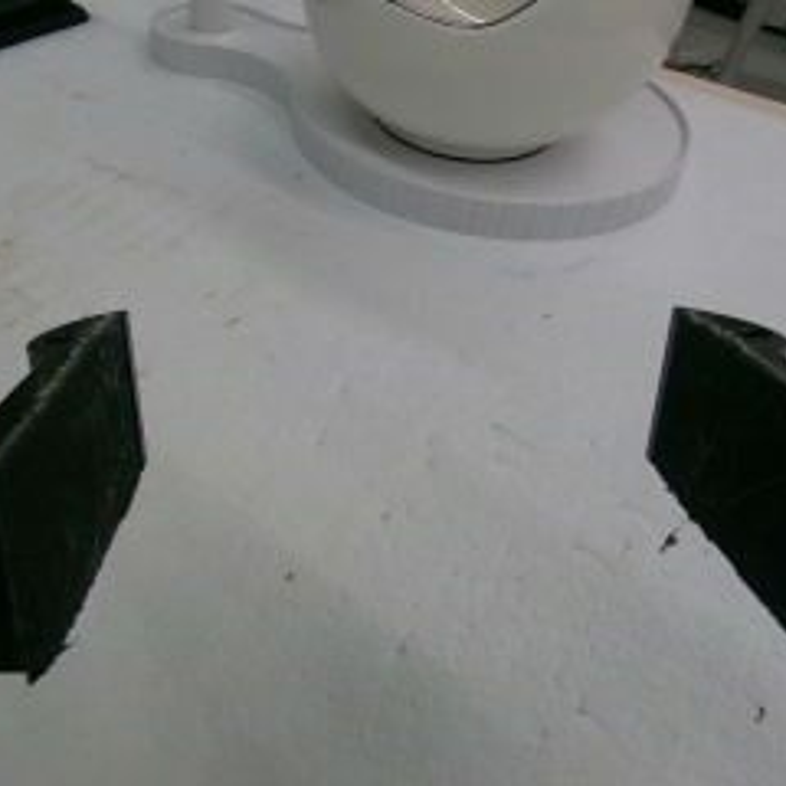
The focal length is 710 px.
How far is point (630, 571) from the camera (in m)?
0.162
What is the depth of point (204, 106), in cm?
31.4
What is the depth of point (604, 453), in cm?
18.6
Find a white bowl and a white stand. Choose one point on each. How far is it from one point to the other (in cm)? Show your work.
White bowl: pixel (483, 76), depth ~ 21.9 cm
White stand: pixel (587, 188), depth ~ 25.6 cm
Offset across the image ~ 5.1 cm
Depth offset = 25.6 - 21.9 = 3.7 cm
Total distance = sqrt(offset across the image**2 + depth offset**2) = sqrt(5.1**2 + 3.7**2) = 6.3 cm
